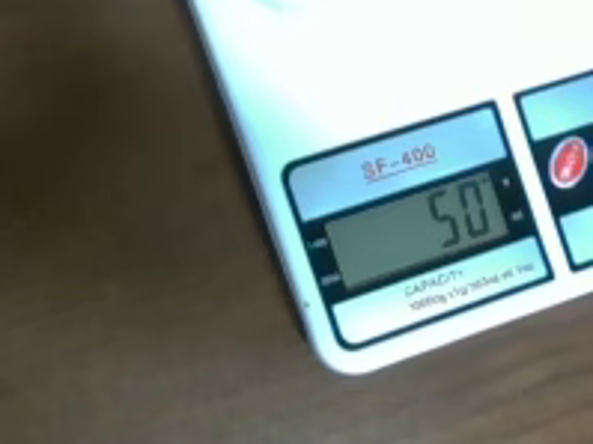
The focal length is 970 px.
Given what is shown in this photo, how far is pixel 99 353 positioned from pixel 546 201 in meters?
0.136

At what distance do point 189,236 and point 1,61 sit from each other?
76 mm

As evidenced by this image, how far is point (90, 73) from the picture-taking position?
298 mm

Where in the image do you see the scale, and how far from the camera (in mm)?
(451, 132), 282 mm

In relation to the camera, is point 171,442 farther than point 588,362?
No

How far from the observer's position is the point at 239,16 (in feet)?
0.926

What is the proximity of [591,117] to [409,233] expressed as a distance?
6.7cm

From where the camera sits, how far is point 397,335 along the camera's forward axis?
0.887 feet

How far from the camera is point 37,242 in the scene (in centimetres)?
28.2

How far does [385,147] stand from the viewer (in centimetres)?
27.8

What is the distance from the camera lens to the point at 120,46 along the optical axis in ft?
0.988

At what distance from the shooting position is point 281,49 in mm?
280

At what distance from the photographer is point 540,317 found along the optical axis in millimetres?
293

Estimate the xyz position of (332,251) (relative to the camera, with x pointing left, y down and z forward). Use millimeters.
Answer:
(-10, 9, 271)

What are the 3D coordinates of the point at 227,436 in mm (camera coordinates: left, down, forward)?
(19, 61, 273)
